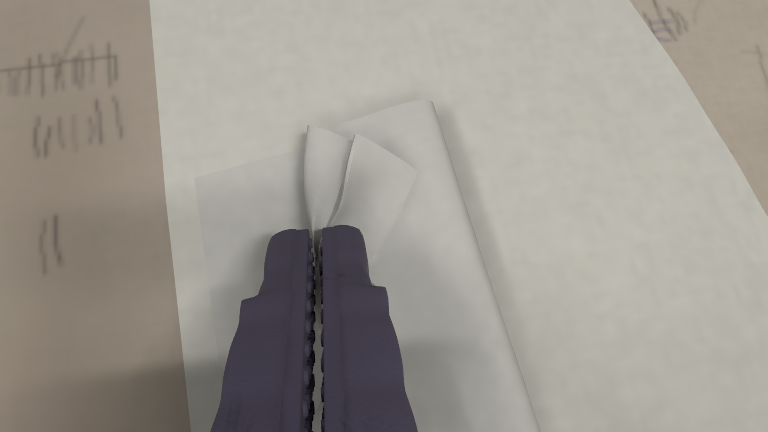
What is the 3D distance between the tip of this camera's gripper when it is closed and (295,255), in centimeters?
2.0

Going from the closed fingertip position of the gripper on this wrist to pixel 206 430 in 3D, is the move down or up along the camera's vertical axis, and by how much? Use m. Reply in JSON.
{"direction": "down", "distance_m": 0.052}

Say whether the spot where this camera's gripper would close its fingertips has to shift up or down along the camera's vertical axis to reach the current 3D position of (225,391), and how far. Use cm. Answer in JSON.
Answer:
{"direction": "down", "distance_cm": 1.9}

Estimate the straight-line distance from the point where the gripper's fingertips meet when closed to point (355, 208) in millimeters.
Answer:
21

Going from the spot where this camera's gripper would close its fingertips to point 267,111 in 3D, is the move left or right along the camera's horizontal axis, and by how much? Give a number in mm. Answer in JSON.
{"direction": "left", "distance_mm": 21}

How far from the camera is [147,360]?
17.7 cm

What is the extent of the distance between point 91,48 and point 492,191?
149 mm

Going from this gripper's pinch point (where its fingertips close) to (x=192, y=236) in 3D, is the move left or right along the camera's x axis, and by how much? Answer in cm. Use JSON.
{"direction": "left", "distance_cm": 4.3}

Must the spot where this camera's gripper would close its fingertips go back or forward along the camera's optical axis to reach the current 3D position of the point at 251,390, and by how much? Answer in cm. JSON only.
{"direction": "back", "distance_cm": 6.9}

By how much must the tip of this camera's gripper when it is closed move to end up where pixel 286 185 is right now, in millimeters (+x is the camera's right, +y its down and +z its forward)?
(-14, -21, 27)

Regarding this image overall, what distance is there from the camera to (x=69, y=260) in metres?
0.184

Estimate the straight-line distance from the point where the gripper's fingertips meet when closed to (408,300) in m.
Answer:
0.033

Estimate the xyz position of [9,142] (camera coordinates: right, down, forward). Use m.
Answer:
(-0.125, -0.024, 0.194)

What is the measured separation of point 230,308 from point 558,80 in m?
0.139

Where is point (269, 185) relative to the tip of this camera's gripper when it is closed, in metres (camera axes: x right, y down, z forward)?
(-0.019, -0.021, 0.027)

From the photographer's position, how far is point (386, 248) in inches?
7.23

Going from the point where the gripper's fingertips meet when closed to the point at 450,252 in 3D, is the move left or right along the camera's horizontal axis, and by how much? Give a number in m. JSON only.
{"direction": "right", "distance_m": 0.039}

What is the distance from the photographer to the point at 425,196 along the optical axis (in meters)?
0.183

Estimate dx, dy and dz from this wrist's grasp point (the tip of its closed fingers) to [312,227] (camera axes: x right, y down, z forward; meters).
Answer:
(-0.002, -0.008, 0.004)

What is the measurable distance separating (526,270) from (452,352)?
0.039 metres
